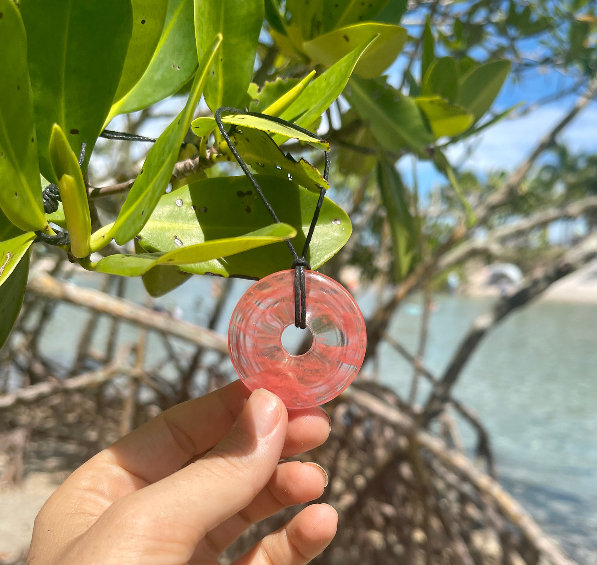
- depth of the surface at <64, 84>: 0.20 m
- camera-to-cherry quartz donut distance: 0.23 m
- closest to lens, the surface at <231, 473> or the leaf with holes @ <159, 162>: The leaf with holes @ <159, 162>
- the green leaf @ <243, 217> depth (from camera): 0.22 m
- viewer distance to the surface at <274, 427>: 0.24 m
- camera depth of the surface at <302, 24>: 0.25 m
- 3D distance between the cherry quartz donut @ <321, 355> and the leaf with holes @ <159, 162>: 0.09 m
